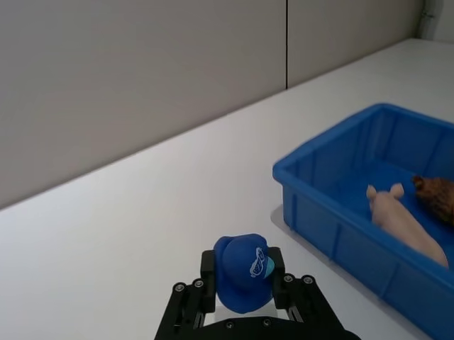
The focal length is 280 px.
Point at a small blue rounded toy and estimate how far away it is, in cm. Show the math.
Position in the image: (245, 265)
Edge pixels: (216, 275), (270, 272)
Size in the image = sqrt((270 - 216)^2 + (275 - 272)^2) = 54 px
True size: about 3.2 cm
Distance from the camera = focal length * true size / size in the image = 280 * 3.2 / 54 = 16.6 cm
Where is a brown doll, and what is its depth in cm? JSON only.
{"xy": [434, 191], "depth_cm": 25.7}
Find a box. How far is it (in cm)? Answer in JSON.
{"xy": [385, 144], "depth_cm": 32.9}
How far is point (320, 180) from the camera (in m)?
0.294
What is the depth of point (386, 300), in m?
0.212
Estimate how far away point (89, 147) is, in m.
0.392
